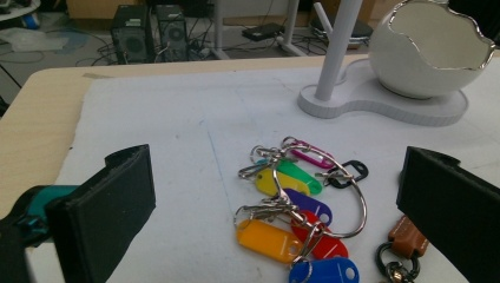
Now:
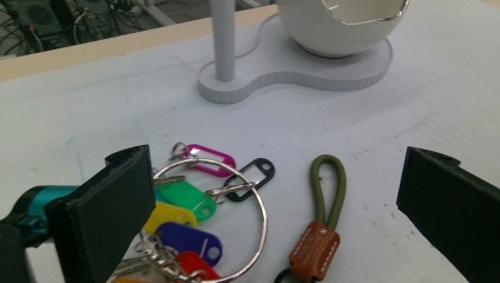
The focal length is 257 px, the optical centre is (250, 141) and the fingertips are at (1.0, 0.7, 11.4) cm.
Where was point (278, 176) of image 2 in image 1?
[371, 177]
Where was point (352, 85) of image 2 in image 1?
[431, 121]
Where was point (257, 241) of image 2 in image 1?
[358, 218]
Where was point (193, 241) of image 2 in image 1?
[309, 205]
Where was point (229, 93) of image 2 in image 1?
[327, 109]
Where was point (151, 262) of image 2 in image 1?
[286, 206]
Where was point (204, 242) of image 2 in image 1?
[317, 208]
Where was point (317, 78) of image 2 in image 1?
[400, 110]
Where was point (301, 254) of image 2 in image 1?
[402, 232]
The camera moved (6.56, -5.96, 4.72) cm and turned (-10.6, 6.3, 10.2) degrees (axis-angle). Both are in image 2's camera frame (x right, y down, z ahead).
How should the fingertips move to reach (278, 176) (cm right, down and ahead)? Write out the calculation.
In image 1: (371, 177)
Lens distortion: small
Without the rotation = (371, 177) rotated by (10.6, -6.3, -10.2) degrees = (338, 110)
Parallax in y = 110 - 176 = -66 px
Pixels from centre = 110 - 141 = -31 px
Depth = (focal length * move down - pixels from centre * move ahead) / parallax = (257 * (-5.96) - (-31) * 4.72) / (-66) = (-1531.72 - (-146.32)) / (-66) = -1385.4 / (-66) = 21.0 cm
Right of the camera = (x - centre x) * depth / focal length = (278 - 250) * 21.0 / 257 = 2.3 cm
Down from the camera = (y - centre y) * depth / focal length = (176 - 141) * 21.0 / 257 = 2.9 cm
Offset = (right, down, depth) - fingertips = (2.3, 2.9, 21.0) - (1.0, 0.7, 11.4) = (1.3, 2.2, 9.6) cm
Is that point where the fingertips would close? no
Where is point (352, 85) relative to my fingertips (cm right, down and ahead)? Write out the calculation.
In image 1: (431, 121)
Lens distortion: small
Without the rotation = (431, 121) rotated by (10.6, -6.3, -10.2) degrees = (388, 46)
Parallax in y = 46 - 85 = -39 px
Pixels from centre = 46 - 141 = -95 px
Depth = (focal length * move down - pixels from centre * move ahead) / parallax = (257 * (-5.96) - (-95) * 4.72) / (-39) = (-1531.72 - (-448.4)) / (-39) = -1083.32 / (-39) = 27.8 cm
Right of the camera = (x - centre x) * depth / focal length = (352 - 250) * 27.8 / 257 = 11.0 cm
Down from the camera = (y - centre y) * depth / focal length = (85 - 141) * 27.8 / 257 = -6.1 cm
Offset = (right, down, depth) - fingertips = (11.0, -6.1, 27.8) - (1.0, 0.7, 11.4) = (10.0, -6.8, 16.4) cm
Is that point where the fingertips would close? no
